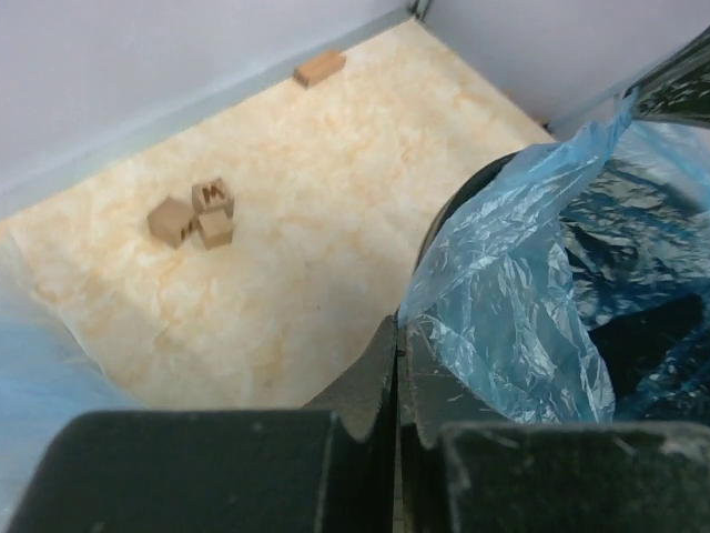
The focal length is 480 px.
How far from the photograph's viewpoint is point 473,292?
140 mm

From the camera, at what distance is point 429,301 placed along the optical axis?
0.439 ft

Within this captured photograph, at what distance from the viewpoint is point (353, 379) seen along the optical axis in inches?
3.76

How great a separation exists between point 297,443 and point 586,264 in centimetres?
29.5

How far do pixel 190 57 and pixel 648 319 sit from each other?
0.493 m

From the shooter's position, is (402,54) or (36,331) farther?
(402,54)

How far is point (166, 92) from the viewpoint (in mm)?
528

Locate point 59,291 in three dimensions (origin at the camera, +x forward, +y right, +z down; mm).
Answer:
(424, -247, 21)

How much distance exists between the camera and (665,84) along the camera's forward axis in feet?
0.741

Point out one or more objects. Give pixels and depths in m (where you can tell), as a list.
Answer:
- blue film (509, 289)
- wooden block (318, 67): 0.620 m

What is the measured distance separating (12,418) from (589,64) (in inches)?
29.94

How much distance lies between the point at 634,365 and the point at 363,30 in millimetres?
601

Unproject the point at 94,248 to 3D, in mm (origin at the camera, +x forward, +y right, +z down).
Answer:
(449, -231, -16)

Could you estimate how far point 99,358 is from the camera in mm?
407

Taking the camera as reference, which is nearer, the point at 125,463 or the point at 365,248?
the point at 125,463

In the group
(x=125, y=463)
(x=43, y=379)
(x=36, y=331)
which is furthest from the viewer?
(x=36, y=331)

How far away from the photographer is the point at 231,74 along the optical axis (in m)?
0.579

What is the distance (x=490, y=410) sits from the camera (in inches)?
2.93
